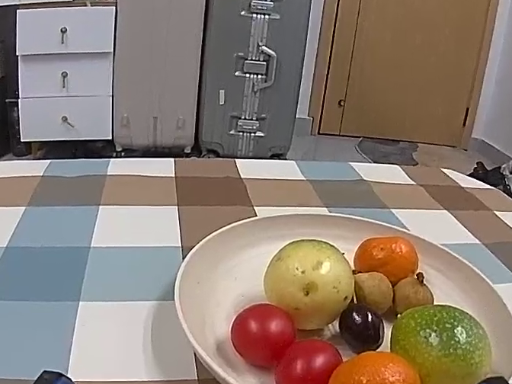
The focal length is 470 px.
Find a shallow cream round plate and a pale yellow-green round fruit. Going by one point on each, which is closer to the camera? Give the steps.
Shallow cream round plate: at (219, 280), depth: about 28.3 cm
Pale yellow-green round fruit: at (308, 276), depth: about 23.3 cm
Depths: 23.3 < 28.3
Closer to the camera: pale yellow-green round fruit
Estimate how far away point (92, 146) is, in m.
1.597
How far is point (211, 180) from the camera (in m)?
0.441
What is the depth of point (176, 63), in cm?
147.8
